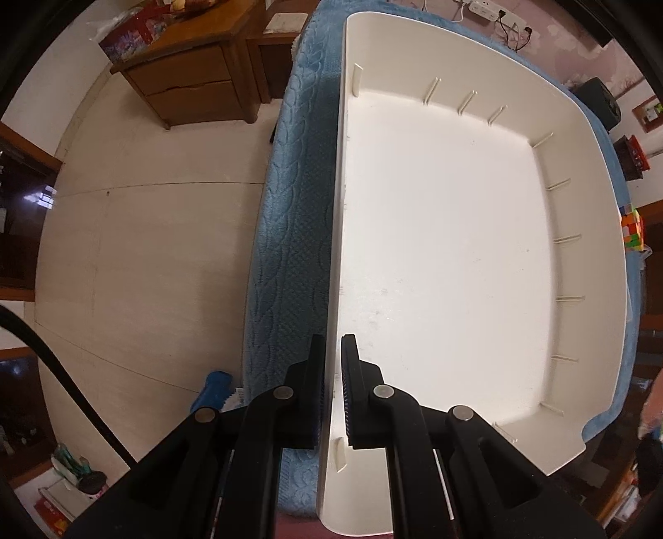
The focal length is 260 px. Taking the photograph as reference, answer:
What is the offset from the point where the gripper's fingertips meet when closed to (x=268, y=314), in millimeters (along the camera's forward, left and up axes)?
(49, 47, 8)

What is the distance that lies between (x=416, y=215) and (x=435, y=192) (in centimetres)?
2.9

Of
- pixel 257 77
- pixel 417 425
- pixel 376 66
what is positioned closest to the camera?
pixel 417 425

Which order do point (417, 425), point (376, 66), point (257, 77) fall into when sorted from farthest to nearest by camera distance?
point (257, 77), point (376, 66), point (417, 425)

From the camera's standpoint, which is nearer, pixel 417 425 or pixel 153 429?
pixel 417 425

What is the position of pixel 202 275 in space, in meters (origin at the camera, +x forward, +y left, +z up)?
(0.896, 0.507, 0.011)

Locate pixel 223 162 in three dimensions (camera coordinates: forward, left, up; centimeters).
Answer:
(95.0, 47.7, 50.1)

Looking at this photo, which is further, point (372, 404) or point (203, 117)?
point (203, 117)

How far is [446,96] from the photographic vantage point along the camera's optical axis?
6.95 inches

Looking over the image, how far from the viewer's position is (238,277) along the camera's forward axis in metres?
0.905

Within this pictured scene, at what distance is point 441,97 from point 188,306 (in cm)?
100.9

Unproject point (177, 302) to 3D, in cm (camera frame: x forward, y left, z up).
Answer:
(87.7, 62.3, -9.8)

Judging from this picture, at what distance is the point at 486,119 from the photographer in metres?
0.189

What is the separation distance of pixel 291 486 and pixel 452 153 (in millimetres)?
327

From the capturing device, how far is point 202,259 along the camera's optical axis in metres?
0.902

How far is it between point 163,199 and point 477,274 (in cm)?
119.4

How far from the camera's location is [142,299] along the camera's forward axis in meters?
0.864

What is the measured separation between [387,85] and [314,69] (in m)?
0.083

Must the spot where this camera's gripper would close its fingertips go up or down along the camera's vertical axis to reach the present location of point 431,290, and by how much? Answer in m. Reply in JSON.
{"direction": "up", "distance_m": 0.025}

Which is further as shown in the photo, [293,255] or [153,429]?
[153,429]

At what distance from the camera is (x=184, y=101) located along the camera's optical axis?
0.742 metres

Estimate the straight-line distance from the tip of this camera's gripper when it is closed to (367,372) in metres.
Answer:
0.043

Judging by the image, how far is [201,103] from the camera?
78.2 centimetres

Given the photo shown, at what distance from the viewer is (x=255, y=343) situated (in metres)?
0.179

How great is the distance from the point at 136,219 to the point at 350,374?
1.251 meters

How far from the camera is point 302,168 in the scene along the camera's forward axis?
18.9cm

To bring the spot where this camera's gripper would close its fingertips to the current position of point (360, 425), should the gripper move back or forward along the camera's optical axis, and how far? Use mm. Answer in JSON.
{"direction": "back", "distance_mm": 62}
